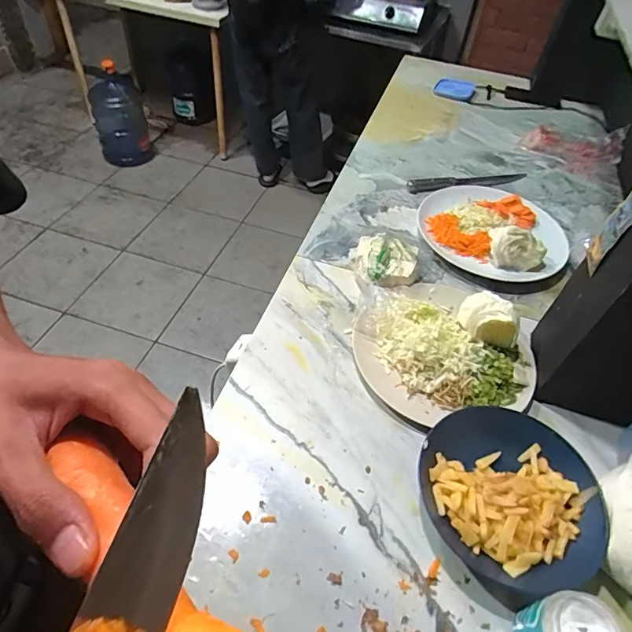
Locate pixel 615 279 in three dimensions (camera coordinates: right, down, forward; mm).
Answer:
(316, -39, 475)

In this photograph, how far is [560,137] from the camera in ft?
3.59

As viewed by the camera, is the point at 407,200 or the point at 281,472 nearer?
the point at 281,472

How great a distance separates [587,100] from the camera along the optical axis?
116.3 cm

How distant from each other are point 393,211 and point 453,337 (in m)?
0.37

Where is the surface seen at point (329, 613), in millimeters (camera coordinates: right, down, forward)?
(14, 293, 444)

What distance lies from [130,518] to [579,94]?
55.66 inches

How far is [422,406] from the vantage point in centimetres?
59.0

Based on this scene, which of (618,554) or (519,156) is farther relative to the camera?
(519,156)

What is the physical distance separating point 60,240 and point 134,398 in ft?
7.34

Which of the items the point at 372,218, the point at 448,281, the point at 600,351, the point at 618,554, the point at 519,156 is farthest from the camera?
the point at 519,156

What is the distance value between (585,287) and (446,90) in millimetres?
1037

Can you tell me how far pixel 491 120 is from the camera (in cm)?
118.0

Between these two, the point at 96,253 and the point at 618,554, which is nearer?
the point at 618,554

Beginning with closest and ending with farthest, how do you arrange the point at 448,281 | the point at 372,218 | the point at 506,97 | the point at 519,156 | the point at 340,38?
the point at 448,281 → the point at 372,218 → the point at 519,156 → the point at 506,97 → the point at 340,38

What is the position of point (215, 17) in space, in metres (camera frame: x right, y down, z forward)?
(-0.459, -1.365, 2.059)

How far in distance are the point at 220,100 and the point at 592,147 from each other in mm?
1961

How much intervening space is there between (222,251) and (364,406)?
170.9 centimetres

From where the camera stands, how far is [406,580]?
466mm

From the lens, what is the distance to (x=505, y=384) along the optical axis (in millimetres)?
605

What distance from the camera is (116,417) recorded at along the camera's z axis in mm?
192

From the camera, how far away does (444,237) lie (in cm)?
80.2

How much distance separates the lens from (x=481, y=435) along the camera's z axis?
0.55m
